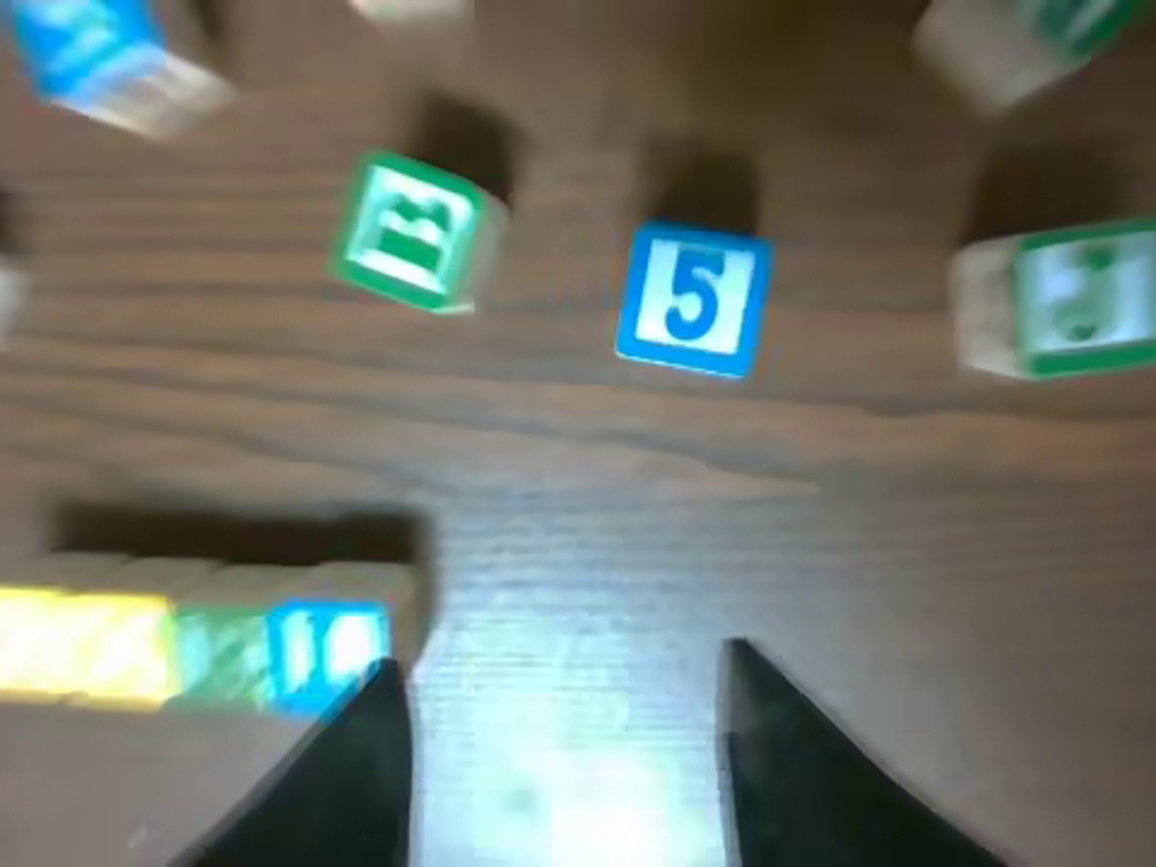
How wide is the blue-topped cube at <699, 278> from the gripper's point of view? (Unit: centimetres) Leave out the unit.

3.0

